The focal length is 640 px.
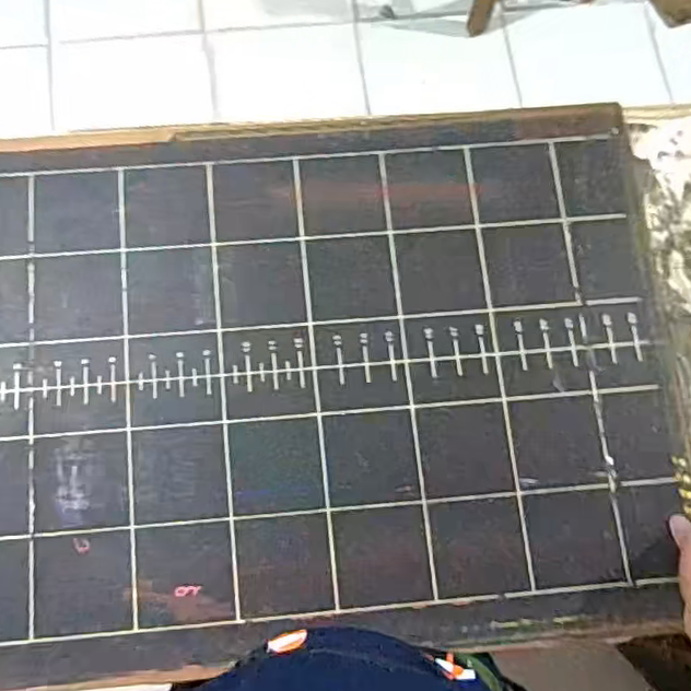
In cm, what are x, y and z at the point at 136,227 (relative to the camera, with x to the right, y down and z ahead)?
(-23.8, -12.7, 72.3)

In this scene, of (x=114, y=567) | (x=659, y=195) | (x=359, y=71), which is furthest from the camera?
(x=359, y=71)

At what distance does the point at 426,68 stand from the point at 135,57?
76.3 centimetres

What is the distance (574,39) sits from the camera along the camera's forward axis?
188.1cm

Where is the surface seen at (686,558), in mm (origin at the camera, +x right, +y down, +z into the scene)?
(321, 207, 617)

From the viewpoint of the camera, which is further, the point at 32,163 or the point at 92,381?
the point at 32,163

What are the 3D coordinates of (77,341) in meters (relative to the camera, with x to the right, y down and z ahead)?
(-0.290, 0.000, 0.673)

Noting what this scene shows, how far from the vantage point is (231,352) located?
687 millimetres

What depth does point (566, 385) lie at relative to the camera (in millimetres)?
707

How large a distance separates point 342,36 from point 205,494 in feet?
4.89

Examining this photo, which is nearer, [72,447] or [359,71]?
[72,447]

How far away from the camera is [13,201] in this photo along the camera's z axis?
71.5 centimetres

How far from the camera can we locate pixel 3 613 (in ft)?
1.92

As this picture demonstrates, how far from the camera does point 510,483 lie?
2.217ft

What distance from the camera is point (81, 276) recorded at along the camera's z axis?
2.283 feet

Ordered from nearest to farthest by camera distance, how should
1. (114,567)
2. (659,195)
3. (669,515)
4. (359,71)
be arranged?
(114,567)
(669,515)
(659,195)
(359,71)

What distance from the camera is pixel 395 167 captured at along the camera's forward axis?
2.512ft

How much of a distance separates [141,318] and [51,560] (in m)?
0.27

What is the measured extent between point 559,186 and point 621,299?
14.7 centimetres

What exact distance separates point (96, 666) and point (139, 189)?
0.51 metres

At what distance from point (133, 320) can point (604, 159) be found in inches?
22.57

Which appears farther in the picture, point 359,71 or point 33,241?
point 359,71

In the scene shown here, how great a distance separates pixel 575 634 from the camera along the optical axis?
2.074 feet
